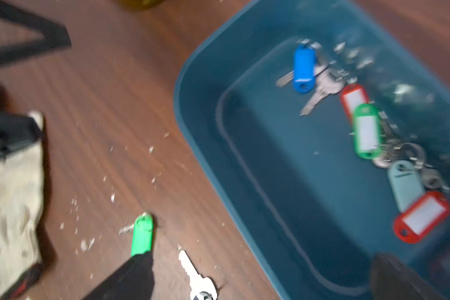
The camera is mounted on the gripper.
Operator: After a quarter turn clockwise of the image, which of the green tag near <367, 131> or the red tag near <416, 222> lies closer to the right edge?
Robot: the green tag
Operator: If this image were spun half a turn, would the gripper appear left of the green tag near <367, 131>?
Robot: no
